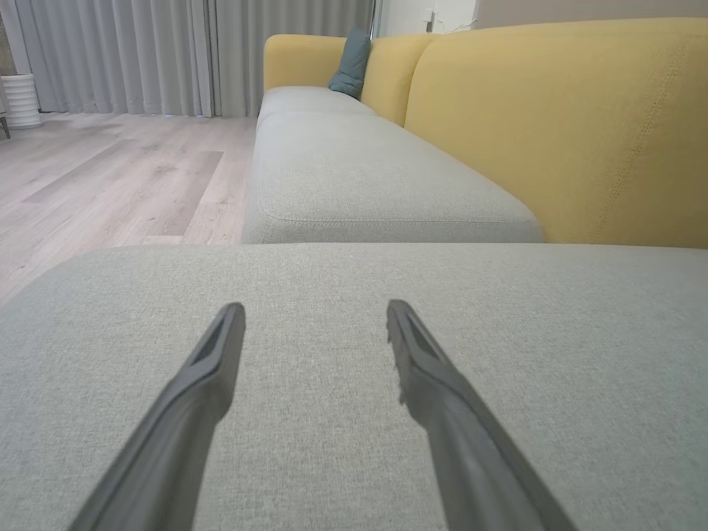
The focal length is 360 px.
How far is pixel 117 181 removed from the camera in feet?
5.34

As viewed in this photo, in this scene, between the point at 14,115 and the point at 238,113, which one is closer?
the point at 14,115

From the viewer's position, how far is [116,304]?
30.5 centimetres

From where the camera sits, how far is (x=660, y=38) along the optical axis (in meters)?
0.59

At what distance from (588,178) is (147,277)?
72.7 cm

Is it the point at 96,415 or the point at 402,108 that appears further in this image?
the point at 402,108

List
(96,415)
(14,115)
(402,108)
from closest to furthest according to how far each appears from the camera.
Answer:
(96,415) < (402,108) < (14,115)

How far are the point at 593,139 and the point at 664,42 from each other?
16.1cm

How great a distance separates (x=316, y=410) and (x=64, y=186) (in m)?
1.89

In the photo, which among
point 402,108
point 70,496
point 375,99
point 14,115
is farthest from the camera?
point 14,115

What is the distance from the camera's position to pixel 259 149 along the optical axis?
3.432 ft

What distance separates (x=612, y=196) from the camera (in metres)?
0.66

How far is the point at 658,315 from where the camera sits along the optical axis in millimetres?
361

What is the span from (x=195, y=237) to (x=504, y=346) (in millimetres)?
1143

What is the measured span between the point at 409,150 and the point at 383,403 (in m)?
0.83

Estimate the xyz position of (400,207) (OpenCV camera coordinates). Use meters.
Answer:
(0.080, -0.103, 0.660)

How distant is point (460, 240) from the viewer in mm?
671

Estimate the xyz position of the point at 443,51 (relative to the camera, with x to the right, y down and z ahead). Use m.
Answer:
(0.303, -0.731, 1.286)

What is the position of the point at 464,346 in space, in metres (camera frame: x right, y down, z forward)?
(0.087, 0.064, 0.294)

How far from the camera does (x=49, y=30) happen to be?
2.80 meters

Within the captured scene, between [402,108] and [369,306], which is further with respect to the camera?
[402,108]

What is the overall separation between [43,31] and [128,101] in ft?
2.76

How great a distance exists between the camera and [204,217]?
1.36m
